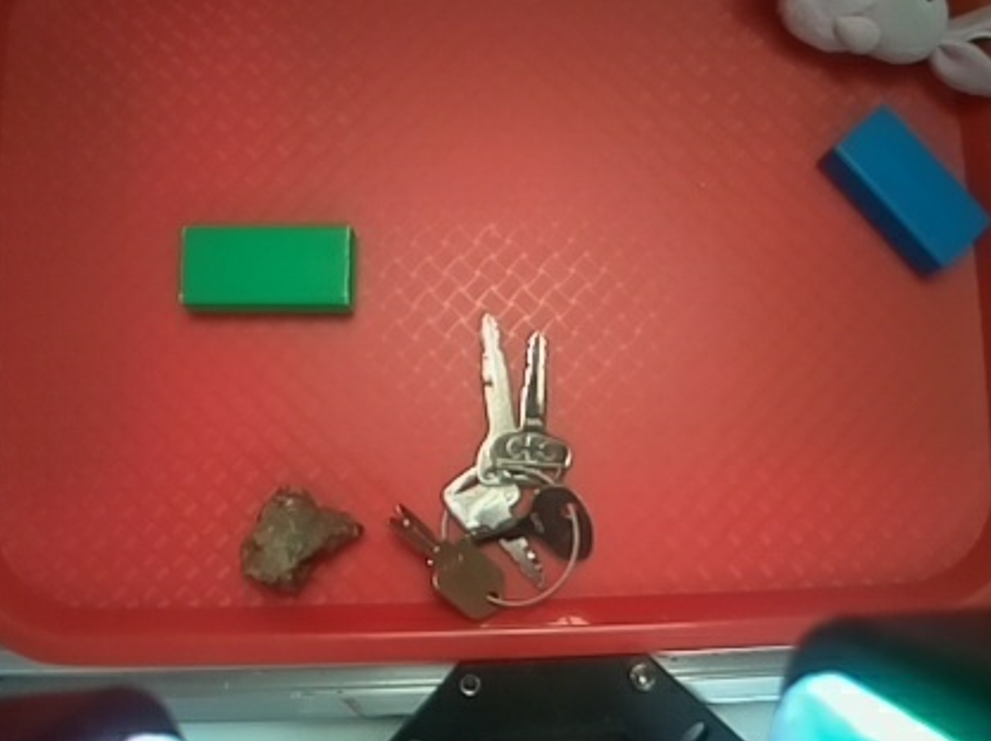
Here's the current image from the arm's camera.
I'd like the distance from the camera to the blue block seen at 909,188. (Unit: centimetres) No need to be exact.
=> It's roughly 28 cm from the lens.
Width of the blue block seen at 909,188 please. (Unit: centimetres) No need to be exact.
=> Approximately 4 cm.
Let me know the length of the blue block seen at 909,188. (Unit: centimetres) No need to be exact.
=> About 6 cm.
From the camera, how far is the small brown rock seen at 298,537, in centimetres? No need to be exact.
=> Somewhere near 26 cm.
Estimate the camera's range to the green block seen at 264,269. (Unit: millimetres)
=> The camera is 275 mm from the green block seen at 264,269.
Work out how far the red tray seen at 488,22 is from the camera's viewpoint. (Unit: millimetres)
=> The depth is 296 mm.
